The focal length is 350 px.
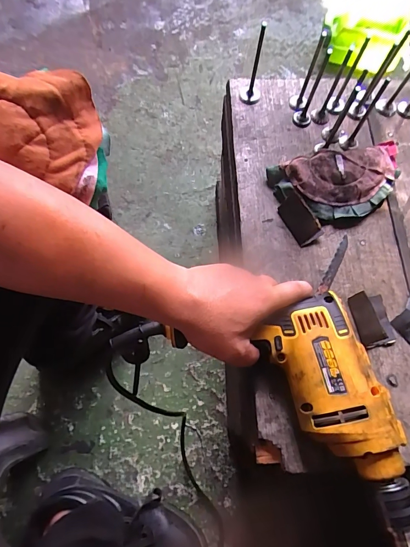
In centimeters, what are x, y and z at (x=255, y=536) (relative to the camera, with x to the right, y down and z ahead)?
(8.6, 44.3, 58.8)

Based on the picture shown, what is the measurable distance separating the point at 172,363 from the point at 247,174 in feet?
1.282

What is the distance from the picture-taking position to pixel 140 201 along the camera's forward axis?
2.550ft

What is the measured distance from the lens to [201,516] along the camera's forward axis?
59.8 cm

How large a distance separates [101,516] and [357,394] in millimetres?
376

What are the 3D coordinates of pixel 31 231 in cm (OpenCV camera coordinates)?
(-11.9, -2.8, 23.8)

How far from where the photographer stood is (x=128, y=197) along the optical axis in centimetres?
78.1

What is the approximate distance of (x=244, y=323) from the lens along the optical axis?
0.331 m

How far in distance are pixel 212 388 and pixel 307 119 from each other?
1.599ft

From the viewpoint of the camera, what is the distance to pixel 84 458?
2.026 feet

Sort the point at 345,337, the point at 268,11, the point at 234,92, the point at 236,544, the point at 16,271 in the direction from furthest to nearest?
1. the point at 268,11
2. the point at 236,544
3. the point at 234,92
4. the point at 345,337
5. the point at 16,271

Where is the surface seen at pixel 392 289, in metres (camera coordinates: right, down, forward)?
(0.230, 0.020, 0.428)

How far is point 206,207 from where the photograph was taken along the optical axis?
78.1cm

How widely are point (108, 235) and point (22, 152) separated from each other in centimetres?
9.5

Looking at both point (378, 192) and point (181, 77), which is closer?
point (378, 192)

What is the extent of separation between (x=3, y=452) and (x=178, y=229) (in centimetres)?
50.1

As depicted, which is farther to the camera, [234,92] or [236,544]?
[236,544]

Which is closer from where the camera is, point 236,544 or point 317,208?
point 317,208

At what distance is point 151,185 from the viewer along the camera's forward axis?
0.794 m

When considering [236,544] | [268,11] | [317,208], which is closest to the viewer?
[317,208]

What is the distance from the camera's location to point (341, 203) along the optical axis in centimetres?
44.6

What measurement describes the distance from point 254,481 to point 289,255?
0.435 metres

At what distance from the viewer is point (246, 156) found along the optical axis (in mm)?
479
